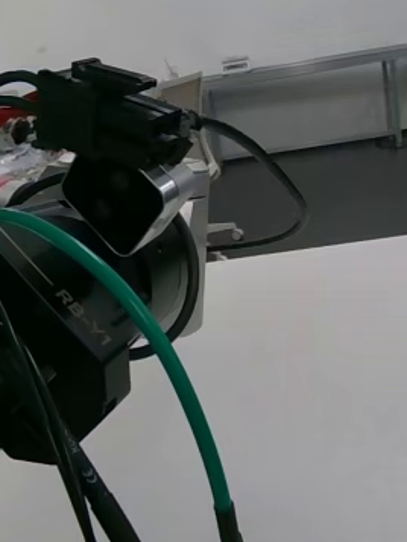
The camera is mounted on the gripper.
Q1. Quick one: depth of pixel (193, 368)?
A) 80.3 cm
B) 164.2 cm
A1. A

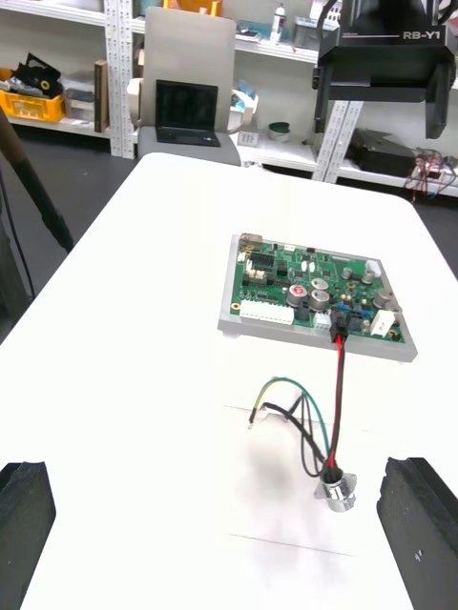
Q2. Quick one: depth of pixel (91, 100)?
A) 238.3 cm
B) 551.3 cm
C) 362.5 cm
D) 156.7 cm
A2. A

